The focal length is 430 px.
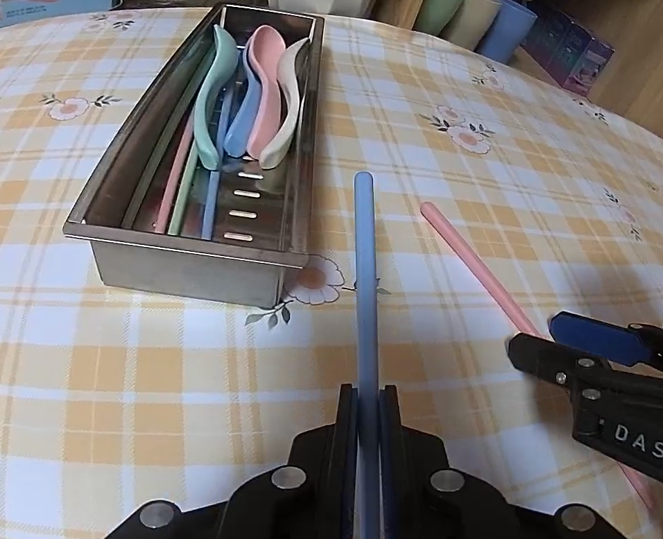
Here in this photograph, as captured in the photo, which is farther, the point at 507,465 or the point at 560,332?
the point at 560,332

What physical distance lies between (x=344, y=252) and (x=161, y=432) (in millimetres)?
125

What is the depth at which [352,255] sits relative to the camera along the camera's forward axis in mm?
218

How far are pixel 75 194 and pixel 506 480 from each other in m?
0.257

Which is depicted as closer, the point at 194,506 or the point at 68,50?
the point at 194,506

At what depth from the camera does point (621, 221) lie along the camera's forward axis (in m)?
0.318

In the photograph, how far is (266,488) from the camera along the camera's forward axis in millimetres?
74

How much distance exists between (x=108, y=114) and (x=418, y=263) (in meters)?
0.225

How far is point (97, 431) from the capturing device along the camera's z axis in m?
0.135

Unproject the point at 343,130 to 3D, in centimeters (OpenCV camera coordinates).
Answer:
(0.7, -9.7, 28.9)

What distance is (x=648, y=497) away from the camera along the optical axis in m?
0.160

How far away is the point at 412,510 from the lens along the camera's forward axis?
7.1cm

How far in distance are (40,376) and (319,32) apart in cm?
30.7

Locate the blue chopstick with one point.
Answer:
(363, 270)

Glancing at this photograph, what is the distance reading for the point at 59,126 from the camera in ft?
0.765

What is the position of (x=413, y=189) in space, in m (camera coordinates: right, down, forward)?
(0.052, -0.051, 0.265)

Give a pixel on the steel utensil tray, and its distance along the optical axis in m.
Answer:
(203, 270), 0.162 m

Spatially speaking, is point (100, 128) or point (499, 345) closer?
point (499, 345)

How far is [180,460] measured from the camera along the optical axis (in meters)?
0.138
